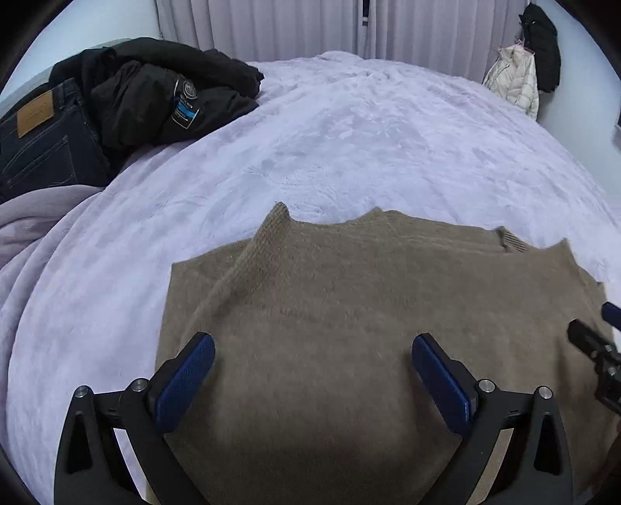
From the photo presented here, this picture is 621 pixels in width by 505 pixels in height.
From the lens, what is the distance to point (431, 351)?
9.0cm

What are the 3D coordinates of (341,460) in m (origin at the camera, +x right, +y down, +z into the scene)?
(0.015, 0.099, 0.091)

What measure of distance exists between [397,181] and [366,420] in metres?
0.219

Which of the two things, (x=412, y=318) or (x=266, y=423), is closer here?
(x=266, y=423)

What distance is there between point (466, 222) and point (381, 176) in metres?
0.101

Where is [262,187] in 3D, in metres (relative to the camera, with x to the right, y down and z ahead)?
(-0.051, -0.080, 0.236)

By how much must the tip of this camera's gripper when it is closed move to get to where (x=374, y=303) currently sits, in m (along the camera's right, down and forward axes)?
(0.040, -0.010, 0.018)

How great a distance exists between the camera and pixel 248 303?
14.8 centimetres

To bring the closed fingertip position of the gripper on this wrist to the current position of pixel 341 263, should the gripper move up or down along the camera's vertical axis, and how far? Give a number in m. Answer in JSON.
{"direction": "up", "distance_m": 0.036}

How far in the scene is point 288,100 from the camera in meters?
0.429

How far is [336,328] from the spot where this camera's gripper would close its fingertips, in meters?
0.017

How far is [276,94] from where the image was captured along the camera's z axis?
0.471m

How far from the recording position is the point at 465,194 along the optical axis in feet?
0.730

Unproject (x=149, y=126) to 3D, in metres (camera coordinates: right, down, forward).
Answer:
(-0.268, -0.230, 0.278)

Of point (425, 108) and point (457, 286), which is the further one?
point (425, 108)

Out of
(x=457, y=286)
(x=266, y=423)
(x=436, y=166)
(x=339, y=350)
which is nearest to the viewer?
(x=266, y=423)

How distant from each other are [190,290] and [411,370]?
15.2 cm

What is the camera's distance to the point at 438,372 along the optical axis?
0.079 meters

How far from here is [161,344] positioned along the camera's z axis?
130mm

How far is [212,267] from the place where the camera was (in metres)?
0.166

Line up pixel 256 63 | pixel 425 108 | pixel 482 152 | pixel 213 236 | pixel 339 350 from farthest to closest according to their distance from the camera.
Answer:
pixel 256 63
pixel 425 108
pixel 482 152
pixel 213 236
pixel 339 350

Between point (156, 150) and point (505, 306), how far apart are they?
0.539 metres

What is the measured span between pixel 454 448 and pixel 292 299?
138mm

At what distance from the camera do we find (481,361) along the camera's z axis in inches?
4.73

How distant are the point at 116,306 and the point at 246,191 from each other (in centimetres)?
17.3

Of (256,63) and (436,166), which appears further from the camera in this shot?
(256,63)

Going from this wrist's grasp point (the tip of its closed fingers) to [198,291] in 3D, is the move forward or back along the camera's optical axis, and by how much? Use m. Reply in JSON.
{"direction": "forward", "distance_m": 0.022}
